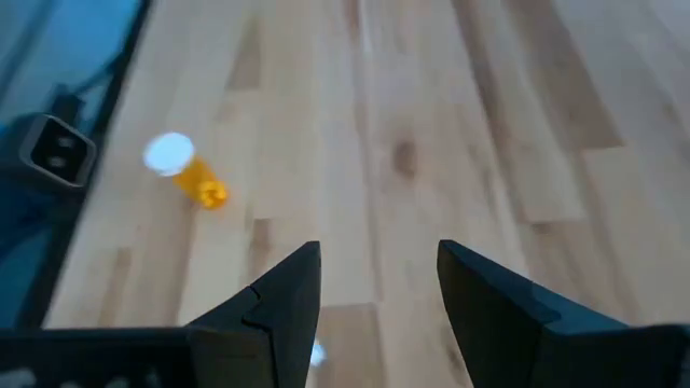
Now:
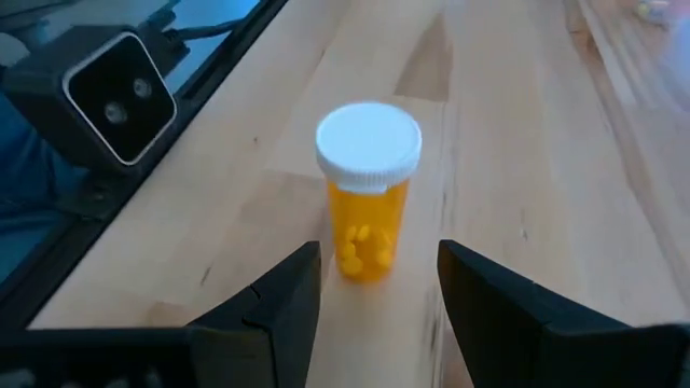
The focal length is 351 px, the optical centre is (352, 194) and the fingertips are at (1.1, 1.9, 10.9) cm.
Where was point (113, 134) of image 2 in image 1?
[62, 172]
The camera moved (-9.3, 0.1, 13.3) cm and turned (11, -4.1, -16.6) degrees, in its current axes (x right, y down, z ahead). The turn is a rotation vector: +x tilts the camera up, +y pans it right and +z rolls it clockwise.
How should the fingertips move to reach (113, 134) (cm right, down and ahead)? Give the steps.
In image 1: (62, 172)
Lens distortion: small, but the point shifts too little to triangulate reliably
Depth ≈ 13.8 cm
Right of the camera = (x − centre x) × depth / focal length = (113 − 352) × 13.8 / 351 = -9.4 cm
Down from the camera = (y − centre y) × depth / focal length = (134 − 194) × 13.8 / 351 = -2.4 cm
Offset = (right, down, depth) − fingertips = (-9.4, -2.4, 13.8) − (1.1, 1.9, 10.9) = (-10.5, -4.3, 2.9) cm
If I closed now, would that point be between the fingertips? no
